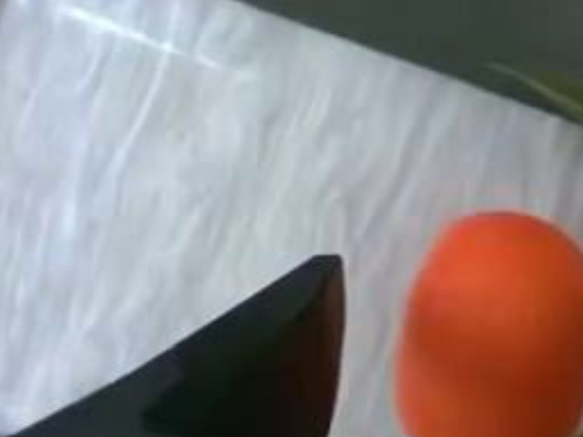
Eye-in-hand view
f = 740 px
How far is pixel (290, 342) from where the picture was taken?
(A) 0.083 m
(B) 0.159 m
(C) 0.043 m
(A)

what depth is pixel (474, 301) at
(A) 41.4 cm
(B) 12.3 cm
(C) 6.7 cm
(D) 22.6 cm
(B)

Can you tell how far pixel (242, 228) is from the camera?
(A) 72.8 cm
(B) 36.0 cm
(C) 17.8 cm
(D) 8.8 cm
(C)

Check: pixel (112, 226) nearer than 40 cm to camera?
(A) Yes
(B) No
(A)

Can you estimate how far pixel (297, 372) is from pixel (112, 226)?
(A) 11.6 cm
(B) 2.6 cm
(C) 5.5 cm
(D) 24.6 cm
(A)

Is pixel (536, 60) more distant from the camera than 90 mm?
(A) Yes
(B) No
(A)

